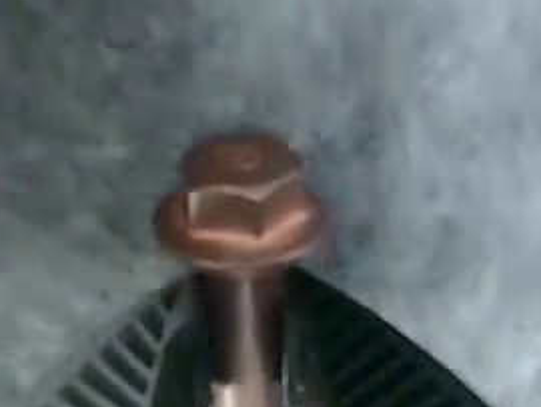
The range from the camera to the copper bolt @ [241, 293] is 11.3 centimetres.
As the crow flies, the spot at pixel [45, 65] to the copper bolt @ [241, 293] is 3.6 centimetres.
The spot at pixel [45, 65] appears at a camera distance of 10.8 centimetres.
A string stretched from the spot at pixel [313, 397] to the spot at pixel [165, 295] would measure 2.3 centimetres.
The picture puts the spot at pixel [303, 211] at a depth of 10.8 centimetres.
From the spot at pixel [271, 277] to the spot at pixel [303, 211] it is 1.1 centimetres.
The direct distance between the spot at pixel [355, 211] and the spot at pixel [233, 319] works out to 2.1 centimetres.
